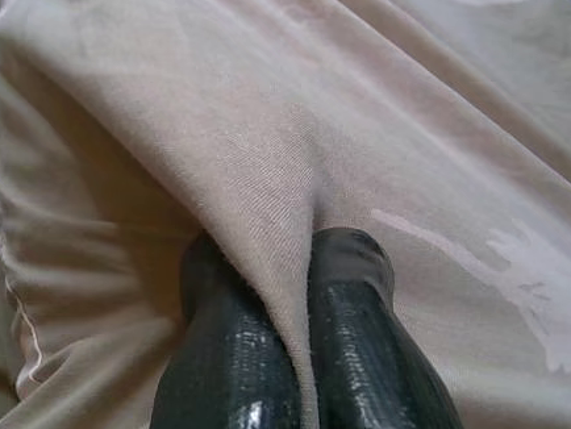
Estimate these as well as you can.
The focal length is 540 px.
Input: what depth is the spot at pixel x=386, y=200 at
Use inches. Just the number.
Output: 5
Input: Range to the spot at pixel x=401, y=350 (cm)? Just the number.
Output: 6
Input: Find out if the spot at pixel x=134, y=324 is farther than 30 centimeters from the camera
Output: no
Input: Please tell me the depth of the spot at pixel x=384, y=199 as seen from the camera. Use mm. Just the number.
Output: 128
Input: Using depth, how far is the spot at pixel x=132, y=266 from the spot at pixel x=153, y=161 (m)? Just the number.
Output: 0.04
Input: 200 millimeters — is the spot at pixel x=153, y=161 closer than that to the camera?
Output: yes
